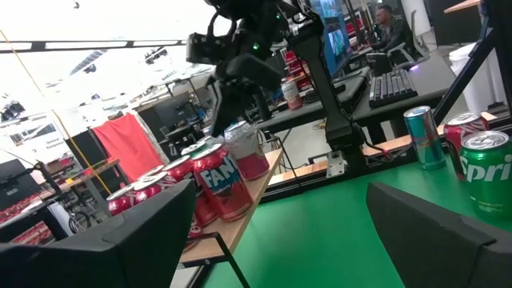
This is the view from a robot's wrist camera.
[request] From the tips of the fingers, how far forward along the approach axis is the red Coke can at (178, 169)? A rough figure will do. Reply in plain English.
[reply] The remaining forward travel before the fingers are even with the red Coke can at (178, 169) is 30 centimetres.
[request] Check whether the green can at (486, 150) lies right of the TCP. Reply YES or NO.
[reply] YES
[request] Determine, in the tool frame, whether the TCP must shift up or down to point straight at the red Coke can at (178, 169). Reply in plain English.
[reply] For pointing at the red Coke can at (178, 169), the required vertical shift in the gripper frame is down.
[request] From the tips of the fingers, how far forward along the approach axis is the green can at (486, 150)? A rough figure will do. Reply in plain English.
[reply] Looking down the gripper's axis, the fingertips are behind the green can at (486, 150) by 24 centimetres.
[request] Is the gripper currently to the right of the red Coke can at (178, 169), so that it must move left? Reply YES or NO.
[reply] YES
